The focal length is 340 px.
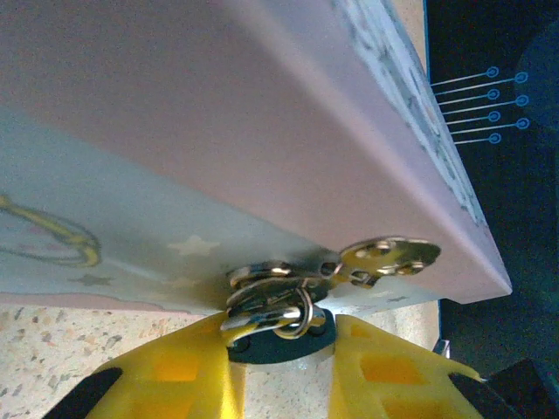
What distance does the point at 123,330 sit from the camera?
12.6cm

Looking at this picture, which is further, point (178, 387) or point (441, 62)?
point (441, 62)

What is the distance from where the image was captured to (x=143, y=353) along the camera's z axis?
0.068m

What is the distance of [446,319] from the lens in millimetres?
632

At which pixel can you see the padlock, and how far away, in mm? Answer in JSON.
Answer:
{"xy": [266, 347], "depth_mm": 77}

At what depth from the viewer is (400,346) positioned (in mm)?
72

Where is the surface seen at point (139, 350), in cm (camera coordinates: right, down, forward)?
(-2.9, 2.9, 7.0)

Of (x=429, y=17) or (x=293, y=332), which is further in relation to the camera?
(x=429, y=17)

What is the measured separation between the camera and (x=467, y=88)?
1.935 feet

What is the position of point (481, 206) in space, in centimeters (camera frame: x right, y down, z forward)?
(35.3, -0.5, 58.8)

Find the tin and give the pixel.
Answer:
[262, 131]

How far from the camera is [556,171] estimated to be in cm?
52.7

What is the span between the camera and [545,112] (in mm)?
531

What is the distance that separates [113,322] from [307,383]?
6.11 inches

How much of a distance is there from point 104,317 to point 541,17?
2.322 ft

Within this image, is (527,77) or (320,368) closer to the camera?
(320,368)

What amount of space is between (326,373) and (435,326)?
388 millimetres

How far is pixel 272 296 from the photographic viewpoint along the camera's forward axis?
0.238 ft
